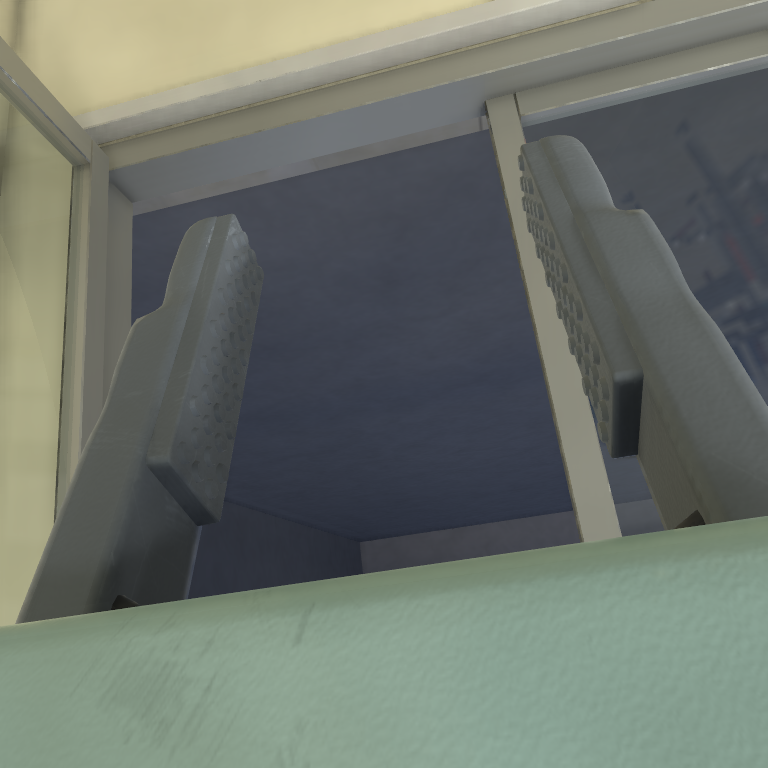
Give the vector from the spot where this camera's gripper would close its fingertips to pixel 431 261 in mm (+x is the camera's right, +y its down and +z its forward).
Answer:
(231, -556, 2950)

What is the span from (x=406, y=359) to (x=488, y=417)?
6.187 feet

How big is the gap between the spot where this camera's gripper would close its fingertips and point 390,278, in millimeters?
3098

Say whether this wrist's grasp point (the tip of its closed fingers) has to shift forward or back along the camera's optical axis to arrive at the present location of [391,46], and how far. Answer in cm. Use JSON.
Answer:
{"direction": "forward", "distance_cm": 57.7}

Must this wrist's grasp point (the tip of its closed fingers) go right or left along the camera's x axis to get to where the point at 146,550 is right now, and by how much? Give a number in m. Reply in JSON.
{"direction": "left", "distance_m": 0.028}

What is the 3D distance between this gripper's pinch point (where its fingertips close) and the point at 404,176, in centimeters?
244.2

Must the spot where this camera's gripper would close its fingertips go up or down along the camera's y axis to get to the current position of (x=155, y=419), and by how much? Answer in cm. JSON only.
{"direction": "down", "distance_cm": 4.4}

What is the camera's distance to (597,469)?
59.1 cm

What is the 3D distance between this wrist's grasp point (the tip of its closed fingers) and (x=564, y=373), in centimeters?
52.8

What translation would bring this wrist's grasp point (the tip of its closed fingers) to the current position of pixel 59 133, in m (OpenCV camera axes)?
(-0.338, -0.223, 0.532)

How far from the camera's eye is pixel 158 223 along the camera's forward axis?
253.5 centimetres

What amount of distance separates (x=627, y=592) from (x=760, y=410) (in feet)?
0.115

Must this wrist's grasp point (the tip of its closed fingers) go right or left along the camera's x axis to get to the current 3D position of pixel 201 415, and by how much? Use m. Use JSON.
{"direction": "left", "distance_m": 0.026}

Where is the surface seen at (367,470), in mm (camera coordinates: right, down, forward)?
(-193, 1014, 7428)

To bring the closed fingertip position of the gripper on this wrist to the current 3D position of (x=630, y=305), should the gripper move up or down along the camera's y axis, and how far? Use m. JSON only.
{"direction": "down", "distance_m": 0.029}

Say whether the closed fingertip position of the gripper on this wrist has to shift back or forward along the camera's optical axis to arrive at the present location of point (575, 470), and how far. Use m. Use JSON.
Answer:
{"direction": "forward", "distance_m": 0.465}

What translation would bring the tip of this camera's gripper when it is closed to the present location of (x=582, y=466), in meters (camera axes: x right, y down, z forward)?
(0.187, 0.116, 0.465)

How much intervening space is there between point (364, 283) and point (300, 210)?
2.315 feet

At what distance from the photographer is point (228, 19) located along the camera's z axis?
0.813 m

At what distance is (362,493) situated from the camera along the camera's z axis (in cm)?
881.4
